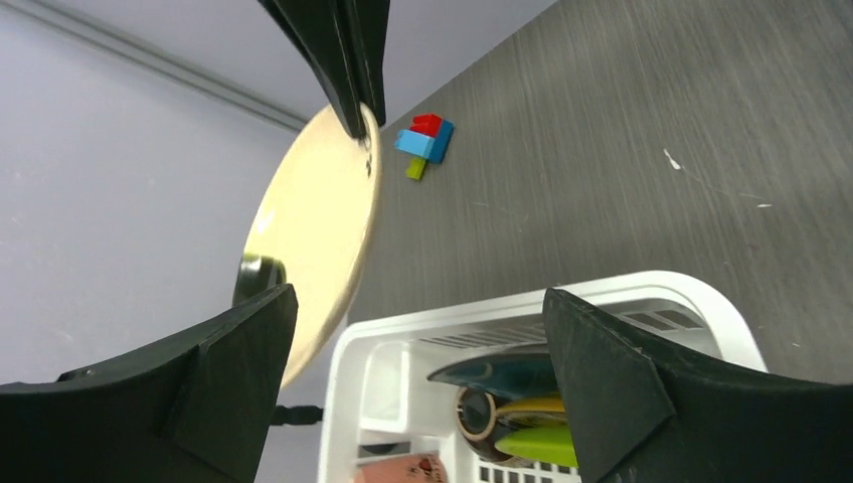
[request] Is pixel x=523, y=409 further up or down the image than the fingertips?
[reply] down
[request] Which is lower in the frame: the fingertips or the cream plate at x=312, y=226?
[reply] the fingertips
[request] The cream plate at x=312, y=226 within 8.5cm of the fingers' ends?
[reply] no
